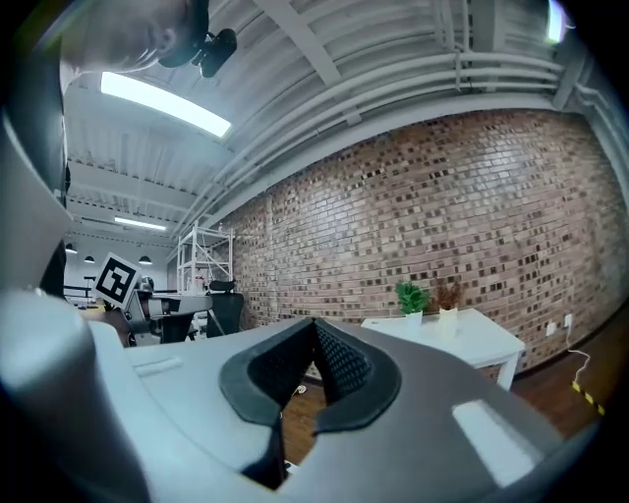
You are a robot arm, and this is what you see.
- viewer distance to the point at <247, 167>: 1626 mm
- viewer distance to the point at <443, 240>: 855 mm
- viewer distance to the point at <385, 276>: 1048 mm
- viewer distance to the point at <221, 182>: 1876 mm
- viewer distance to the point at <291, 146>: 1408 mm
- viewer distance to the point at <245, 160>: 1816 mm
